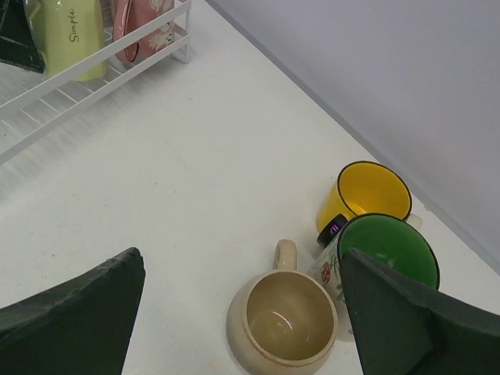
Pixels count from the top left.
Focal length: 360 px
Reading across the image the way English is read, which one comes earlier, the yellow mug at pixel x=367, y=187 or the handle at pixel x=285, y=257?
The handle

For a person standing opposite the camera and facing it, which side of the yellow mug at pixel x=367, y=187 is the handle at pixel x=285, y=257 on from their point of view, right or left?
Right

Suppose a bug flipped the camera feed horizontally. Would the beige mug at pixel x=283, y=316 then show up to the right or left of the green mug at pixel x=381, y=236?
Right

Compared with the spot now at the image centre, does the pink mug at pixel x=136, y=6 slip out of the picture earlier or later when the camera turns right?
Earlier

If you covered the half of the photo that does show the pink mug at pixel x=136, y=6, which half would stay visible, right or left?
Right

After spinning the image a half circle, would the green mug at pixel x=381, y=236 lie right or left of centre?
Left

